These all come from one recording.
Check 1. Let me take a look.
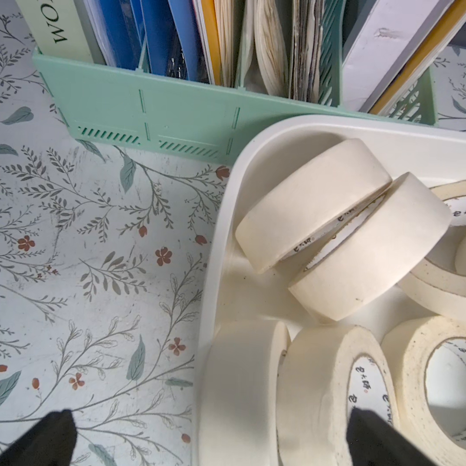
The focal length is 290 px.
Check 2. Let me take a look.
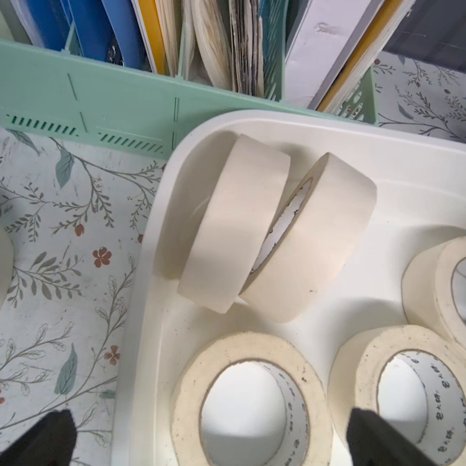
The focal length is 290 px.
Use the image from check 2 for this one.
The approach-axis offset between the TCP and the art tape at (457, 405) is 3.9 inches.
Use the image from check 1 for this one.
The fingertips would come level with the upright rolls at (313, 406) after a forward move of 2.0 inches.
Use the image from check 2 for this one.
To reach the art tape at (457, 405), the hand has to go right.
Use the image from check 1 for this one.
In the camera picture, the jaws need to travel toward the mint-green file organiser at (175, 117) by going up.
